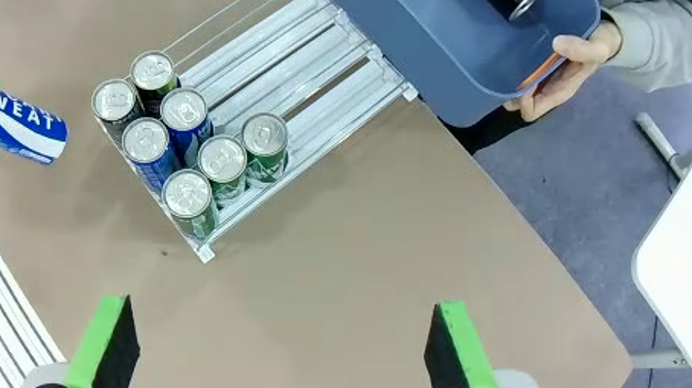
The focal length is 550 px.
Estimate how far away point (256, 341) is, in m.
0.653
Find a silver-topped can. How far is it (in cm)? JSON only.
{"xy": [220, 154], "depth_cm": 57.8}
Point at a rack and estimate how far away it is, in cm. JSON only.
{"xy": [291, 58], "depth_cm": 76.8}
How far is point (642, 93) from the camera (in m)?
1.802
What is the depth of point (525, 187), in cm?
167.7
